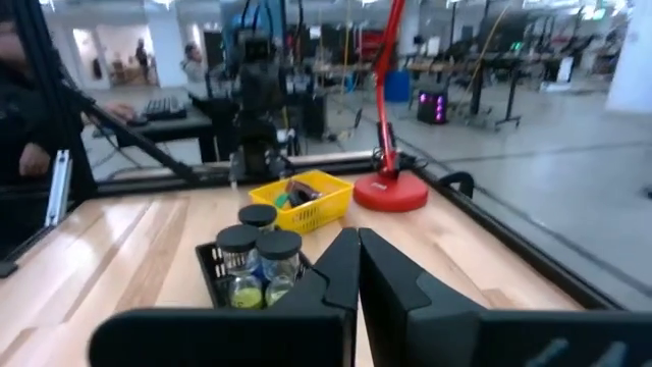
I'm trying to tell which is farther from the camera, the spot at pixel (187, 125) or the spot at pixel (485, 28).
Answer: spot at pixel (485, 28)
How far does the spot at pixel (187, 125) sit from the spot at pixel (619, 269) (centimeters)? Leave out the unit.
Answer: 227
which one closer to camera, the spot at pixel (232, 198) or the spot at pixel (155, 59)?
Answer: spot at pixel (232, 198)
